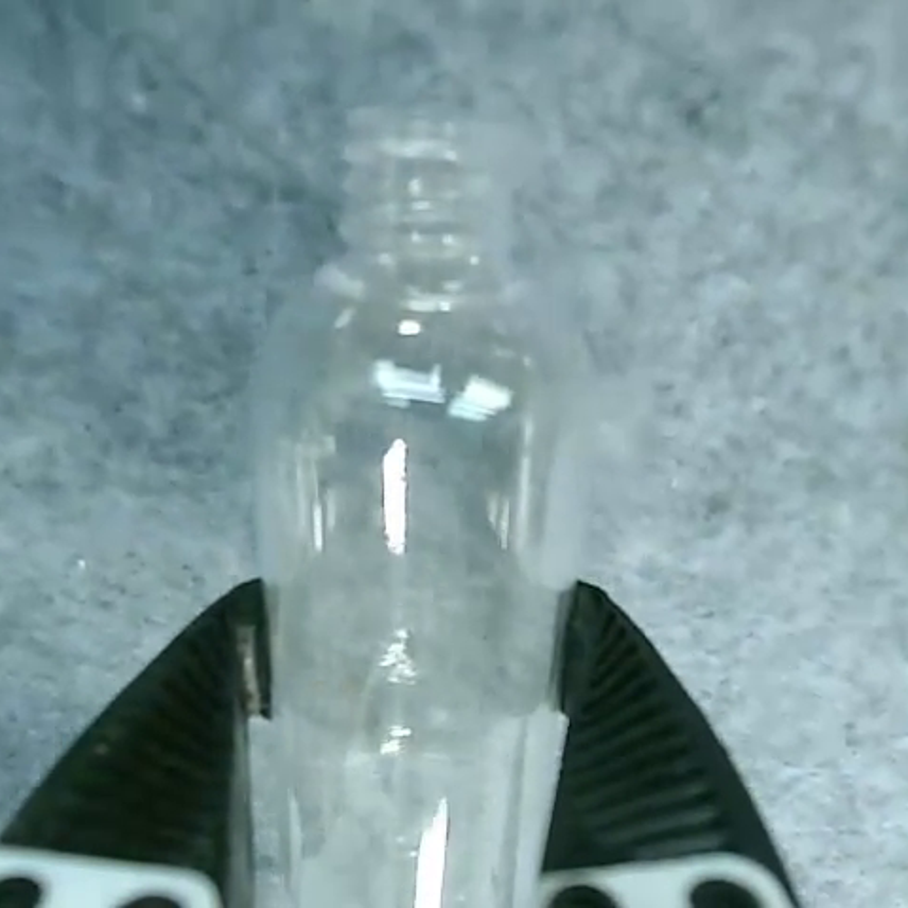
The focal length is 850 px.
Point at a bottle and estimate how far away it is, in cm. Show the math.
Pixel: (420, 426)
Edges: (258, 508), (579, 508)
Span in the image = 579 - 258 = 321 px
Actual span ≈ 4.8 cm
Depth = focal length × actual span / span in the image = 850 × 4.8 / 321 = 12.7 cm
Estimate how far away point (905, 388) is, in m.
0.118
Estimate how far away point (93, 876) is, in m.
0.073
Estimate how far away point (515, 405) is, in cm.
11.5
